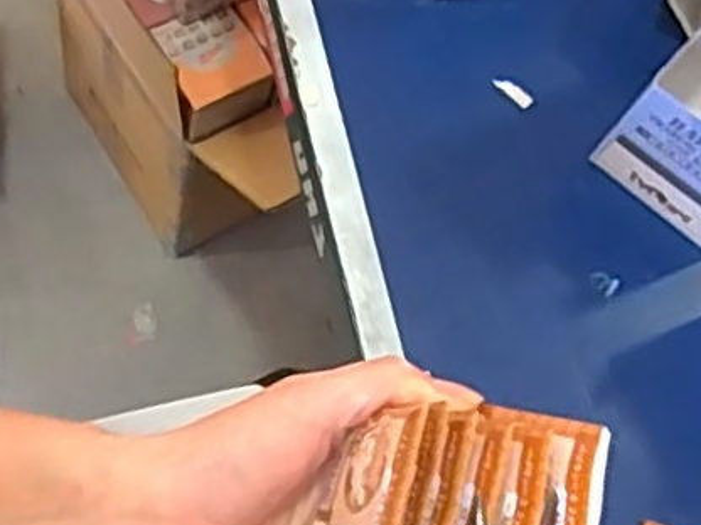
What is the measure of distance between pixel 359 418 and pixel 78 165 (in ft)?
3.434

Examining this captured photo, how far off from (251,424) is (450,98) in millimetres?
275

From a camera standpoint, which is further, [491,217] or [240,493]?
[491,217]

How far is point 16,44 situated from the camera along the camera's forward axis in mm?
1516

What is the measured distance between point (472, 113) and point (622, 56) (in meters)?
0.095

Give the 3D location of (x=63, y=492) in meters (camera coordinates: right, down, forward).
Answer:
(-0.094, 0.075, 0.332)

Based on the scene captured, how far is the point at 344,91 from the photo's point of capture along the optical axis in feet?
1.779

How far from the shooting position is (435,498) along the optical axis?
12.56 inches

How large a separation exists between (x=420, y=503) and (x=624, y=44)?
36.1cm

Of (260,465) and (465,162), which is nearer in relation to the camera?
(260,465)

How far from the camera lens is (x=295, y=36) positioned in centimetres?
55.3

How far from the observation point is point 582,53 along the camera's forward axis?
58.8 cm

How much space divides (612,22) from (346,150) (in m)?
0.181

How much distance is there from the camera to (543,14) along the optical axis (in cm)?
59.7

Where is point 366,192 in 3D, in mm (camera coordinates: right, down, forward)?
(7, -36, 523)

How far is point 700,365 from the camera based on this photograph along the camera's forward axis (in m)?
0.525

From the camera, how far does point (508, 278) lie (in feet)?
1.733

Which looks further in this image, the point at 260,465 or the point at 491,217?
the point at 491,217

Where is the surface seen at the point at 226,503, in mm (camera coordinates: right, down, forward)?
(-40, 76, 332)

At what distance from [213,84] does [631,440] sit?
0.584 m

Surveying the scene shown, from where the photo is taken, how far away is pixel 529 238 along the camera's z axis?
0.539m
